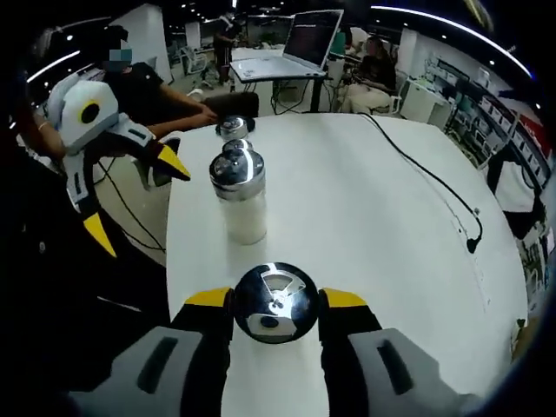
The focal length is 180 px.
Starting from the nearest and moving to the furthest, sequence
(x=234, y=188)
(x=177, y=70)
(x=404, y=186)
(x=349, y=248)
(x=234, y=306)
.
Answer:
(x=234, y=306), (x=234, y=188), (x=349, y=248), (x=404, y=186), (x=177, y=70)

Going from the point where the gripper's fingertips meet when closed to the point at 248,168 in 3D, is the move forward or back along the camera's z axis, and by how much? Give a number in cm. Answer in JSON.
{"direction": "forward", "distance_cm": 3.6}

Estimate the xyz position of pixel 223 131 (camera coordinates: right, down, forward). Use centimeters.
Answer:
(-8.7, -12.8, 27.8)

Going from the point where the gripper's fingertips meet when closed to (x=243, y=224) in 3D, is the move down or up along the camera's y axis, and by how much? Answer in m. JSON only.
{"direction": "up", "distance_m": 0.036}

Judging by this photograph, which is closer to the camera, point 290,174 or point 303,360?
point 303,360

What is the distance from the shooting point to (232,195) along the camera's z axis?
0.162 metres

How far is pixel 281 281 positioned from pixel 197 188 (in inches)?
10.48

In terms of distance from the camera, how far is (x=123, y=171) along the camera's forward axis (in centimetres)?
149.2

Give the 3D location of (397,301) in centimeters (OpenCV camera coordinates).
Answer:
(17.9, 13.8, 19.8)

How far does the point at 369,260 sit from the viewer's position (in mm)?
240

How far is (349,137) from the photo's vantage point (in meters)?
0.430

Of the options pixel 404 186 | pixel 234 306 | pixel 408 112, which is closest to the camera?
pixel 234 306

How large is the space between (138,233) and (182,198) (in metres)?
1.190

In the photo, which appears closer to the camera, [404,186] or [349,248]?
[349,248]

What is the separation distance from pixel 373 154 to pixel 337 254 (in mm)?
293

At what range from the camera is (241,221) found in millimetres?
200

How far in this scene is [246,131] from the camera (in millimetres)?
292

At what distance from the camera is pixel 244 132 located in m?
0.289

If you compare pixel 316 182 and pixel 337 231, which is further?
pixel 316 182

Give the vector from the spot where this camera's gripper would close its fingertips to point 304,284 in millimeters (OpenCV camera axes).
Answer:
(7, -7, -20)

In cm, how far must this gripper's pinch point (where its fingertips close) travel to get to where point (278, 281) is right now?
2.6

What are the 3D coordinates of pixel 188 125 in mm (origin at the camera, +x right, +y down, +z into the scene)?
(-365, -349, 654)

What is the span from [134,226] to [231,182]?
144.6 cm

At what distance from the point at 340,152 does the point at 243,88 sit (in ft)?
6.118

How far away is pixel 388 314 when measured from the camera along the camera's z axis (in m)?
0.189

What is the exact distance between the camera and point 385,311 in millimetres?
192

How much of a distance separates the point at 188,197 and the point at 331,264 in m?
0.259
